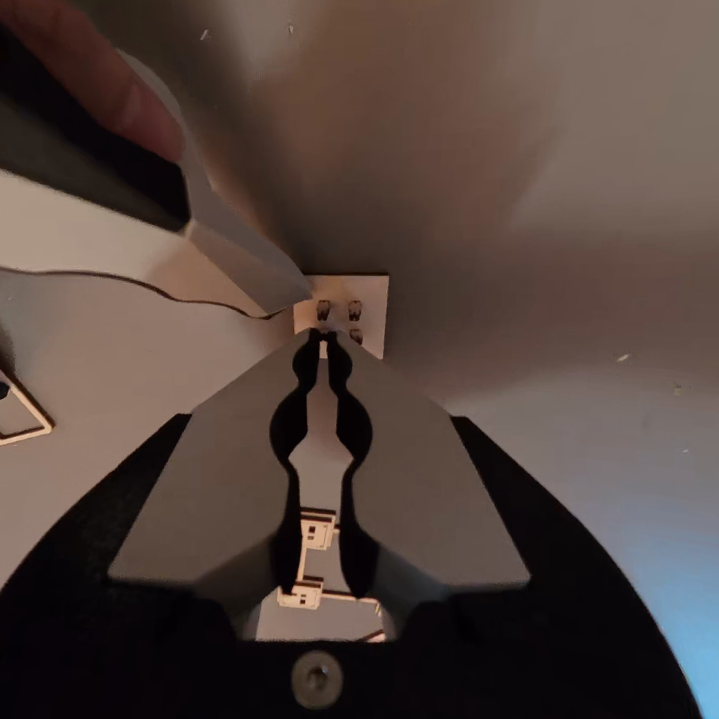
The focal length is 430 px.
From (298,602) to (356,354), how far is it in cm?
19.1

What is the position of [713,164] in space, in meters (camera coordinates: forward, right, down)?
(0.133, 0.096, -0.053)

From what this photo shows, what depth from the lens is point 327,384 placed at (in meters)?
0.17

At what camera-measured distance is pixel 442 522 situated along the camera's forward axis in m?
0.07

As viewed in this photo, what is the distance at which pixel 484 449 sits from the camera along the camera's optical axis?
3.56 inches

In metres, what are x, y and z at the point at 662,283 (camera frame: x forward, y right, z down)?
(0.151, 0.096, -0.023)

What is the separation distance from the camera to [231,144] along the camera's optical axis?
12.5 cm

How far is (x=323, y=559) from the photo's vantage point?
23.0 centimetres

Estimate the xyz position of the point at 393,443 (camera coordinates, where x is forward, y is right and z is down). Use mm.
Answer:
(90, 6, 18)

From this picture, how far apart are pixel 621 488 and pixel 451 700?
18.6 cm

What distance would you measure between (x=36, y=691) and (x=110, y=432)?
15.1 cm

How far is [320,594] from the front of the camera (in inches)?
9.34

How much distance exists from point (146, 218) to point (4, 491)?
8.24 inches

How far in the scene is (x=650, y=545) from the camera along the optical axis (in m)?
0.22

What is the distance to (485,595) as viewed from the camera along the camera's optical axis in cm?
6.3

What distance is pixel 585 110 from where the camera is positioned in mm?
124
